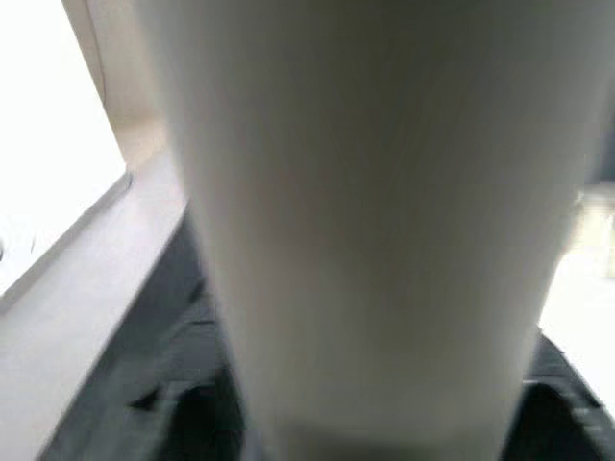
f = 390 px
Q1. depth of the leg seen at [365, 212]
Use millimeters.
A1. approximately 41 mm

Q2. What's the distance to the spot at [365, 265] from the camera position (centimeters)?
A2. approximately 4.4 cm

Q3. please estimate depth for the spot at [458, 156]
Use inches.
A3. approximately 1.5 in

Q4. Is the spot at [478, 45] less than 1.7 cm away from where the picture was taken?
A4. no

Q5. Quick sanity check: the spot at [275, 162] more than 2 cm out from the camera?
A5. yes

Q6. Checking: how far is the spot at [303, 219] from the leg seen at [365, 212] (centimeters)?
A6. approximately 0.7 cm

